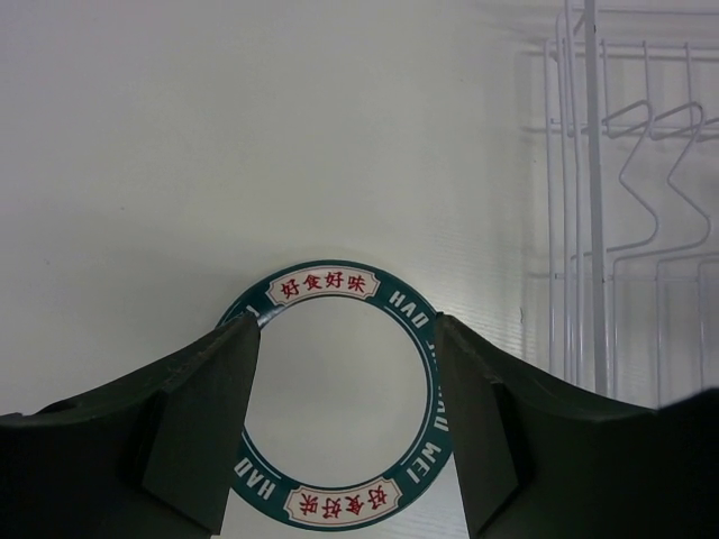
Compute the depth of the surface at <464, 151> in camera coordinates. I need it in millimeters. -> Approx. 330 millimeters.
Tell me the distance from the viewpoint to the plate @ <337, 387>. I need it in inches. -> Approx. 12.0 inches.
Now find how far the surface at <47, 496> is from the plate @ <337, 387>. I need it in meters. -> Approx. 0.256 meters.
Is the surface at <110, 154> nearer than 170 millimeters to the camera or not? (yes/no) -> No.
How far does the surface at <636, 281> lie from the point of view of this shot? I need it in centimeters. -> Approx. 32.1 centimeters.
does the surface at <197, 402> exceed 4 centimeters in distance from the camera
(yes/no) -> Yes.
